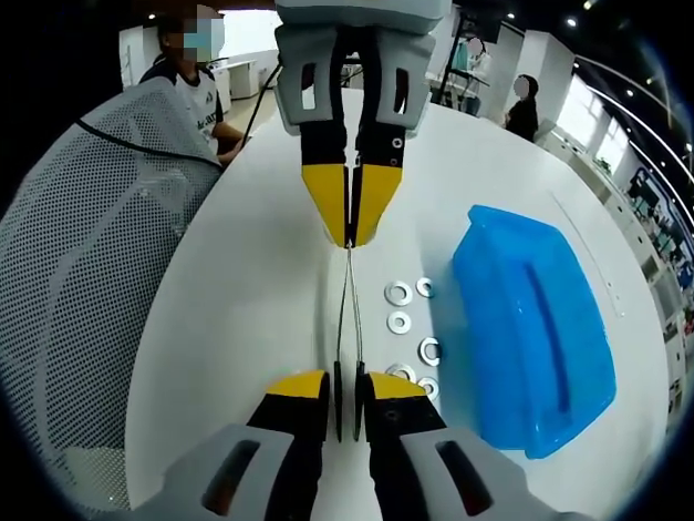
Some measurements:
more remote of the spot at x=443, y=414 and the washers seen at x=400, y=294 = the washers seen at x=400, y=294
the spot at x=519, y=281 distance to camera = 0.176 metres
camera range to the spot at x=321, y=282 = 0.161 metres
